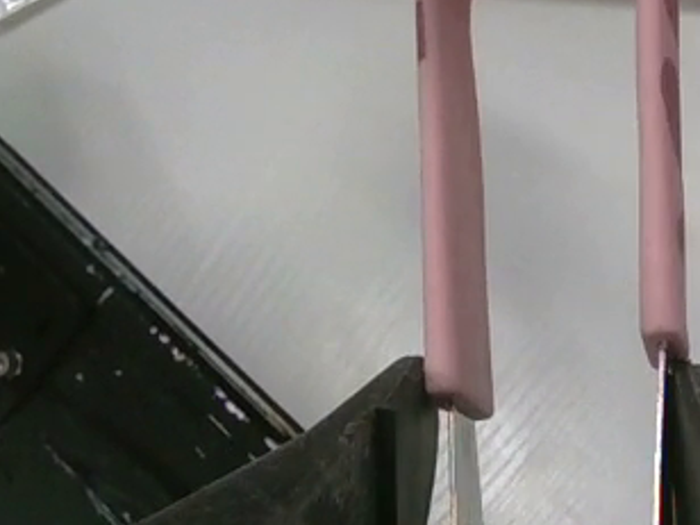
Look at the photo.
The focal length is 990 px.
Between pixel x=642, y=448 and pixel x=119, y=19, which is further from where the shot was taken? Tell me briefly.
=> Comparing pixel x=119, y=19 with pixel x=642, y=448, the object at greater depth is pixel x=119, y=19.
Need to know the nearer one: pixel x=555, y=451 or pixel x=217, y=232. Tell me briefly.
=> Between pixel x=217, y=232 and pixel x=555, y=451, the nearer to the camera turns out to be pixel x=555, y=451.
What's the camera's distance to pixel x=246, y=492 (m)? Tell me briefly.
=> The depth of pixel x=246, y=492 is 0.099 meters.
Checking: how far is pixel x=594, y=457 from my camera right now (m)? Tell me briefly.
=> The z-distance from the camera to pixel x=594, y=457 is 0.323 meters.
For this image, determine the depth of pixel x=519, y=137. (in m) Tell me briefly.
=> Pixel x=519, y=137 lies at roughly 0.345 meters from the camera.
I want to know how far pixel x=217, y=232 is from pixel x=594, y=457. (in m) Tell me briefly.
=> A string stretched from pixel x=217, y=232 to pixel x=594, y=457 would measure 0.166 meters.
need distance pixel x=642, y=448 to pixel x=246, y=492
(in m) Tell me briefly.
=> Pixel x=642, y=448 and pixel x=246, y=492 sit about 0.245 meters from each other.
